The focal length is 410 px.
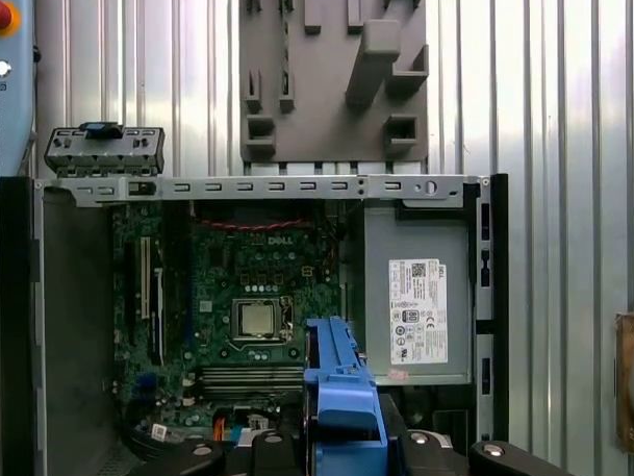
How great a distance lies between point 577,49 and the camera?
18.70 inches

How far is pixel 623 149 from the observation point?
474 millimetres

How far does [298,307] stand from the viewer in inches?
17.37

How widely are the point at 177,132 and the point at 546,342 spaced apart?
1.575 ft

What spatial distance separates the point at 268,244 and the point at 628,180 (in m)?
0.419

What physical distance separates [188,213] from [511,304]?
0.374 m

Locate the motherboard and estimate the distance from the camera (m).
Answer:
(252,293), 0.439 m

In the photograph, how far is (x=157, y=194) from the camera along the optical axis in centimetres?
28.7

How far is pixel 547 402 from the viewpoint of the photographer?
0.468 metres

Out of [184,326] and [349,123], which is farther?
[349,123]

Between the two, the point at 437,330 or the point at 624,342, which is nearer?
the point at 437,330

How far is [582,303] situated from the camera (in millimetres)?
470

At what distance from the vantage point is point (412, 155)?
1.509ft

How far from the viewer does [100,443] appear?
16.14 inches

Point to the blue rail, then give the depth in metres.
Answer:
(339,391), 0.128 metres

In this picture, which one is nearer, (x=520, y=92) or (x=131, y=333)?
(x=131, y=333)

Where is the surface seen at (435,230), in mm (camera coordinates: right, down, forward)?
(88, -5, 306)

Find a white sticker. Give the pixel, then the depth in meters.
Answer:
(417,304), 0.304 meters

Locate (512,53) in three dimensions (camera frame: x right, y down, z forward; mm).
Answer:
(224, -211, 472)

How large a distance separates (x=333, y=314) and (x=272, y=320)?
66 millimetres
